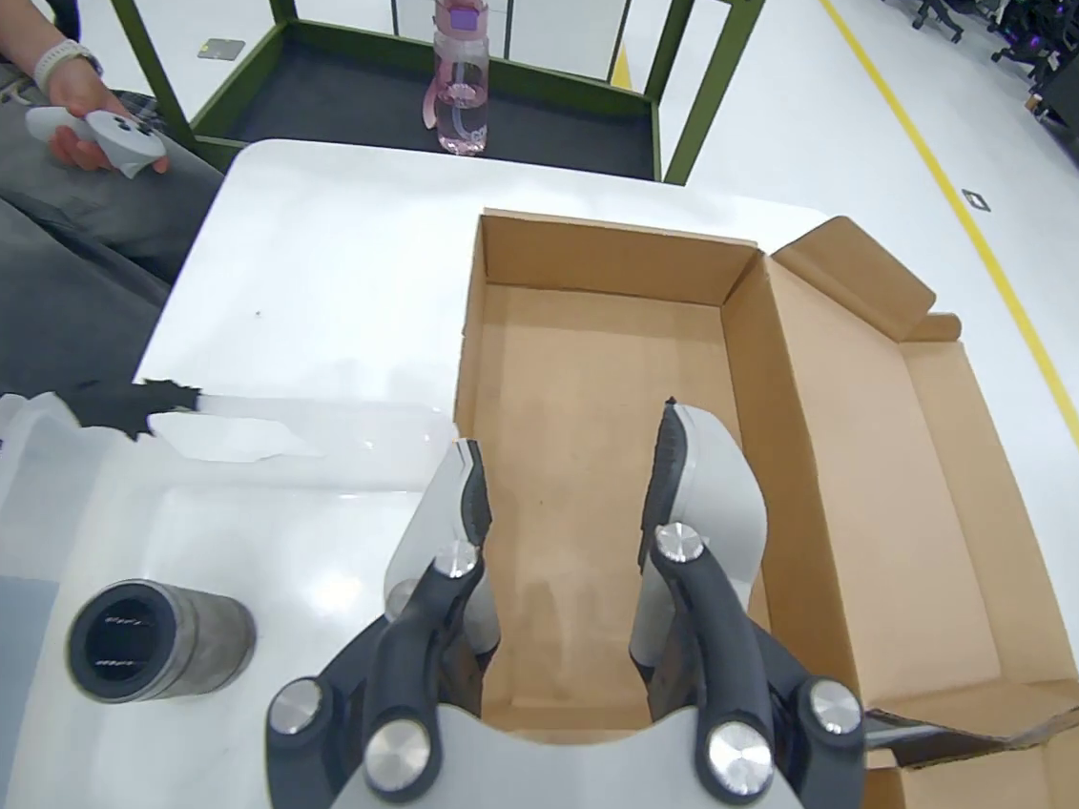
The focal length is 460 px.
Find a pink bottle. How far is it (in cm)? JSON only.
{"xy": [457, 71], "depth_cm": 61.6}
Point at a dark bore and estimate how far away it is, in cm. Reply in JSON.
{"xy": [161, 639], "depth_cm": 18.7}
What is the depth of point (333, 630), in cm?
26.1
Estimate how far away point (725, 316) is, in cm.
39.0
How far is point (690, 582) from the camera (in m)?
0.081
